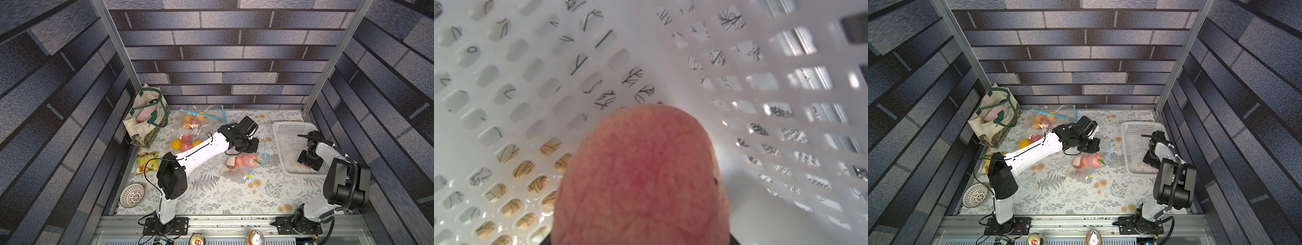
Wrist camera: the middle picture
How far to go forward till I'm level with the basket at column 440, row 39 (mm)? 33 millimetres.
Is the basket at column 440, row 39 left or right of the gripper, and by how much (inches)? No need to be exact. Roughly 3 inches to the left for the basket at column 440, row 39.
